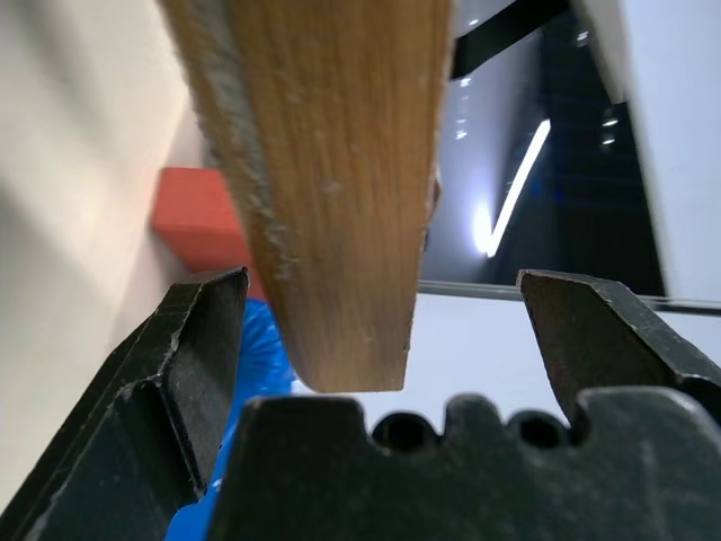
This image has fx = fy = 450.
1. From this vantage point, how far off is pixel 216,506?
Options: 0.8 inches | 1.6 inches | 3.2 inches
1.6 inches
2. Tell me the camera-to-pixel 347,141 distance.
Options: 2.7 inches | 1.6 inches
2.7 inches
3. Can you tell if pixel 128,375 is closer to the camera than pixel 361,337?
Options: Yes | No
Yes
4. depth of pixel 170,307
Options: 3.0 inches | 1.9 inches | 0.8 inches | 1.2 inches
3.0 inches
